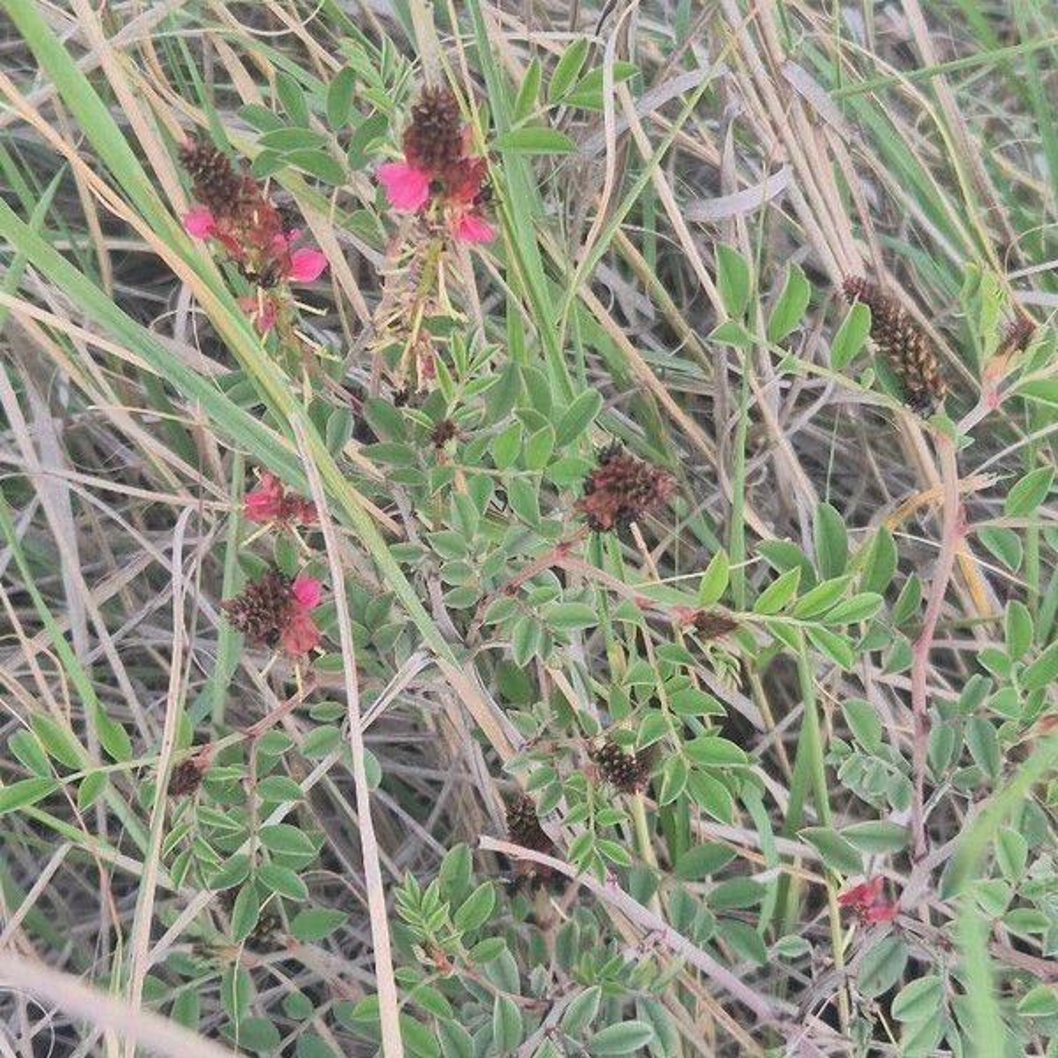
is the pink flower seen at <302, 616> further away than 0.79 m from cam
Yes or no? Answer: No.
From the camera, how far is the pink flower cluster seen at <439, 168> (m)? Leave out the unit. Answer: 0.326
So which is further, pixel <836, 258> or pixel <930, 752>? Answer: pixel <836, 258>
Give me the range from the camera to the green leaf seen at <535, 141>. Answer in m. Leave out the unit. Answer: 0.358
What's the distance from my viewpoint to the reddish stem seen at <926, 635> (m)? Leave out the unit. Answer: 0.362
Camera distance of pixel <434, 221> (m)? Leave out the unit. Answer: 0.338
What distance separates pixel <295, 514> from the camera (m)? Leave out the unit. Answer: 0.381
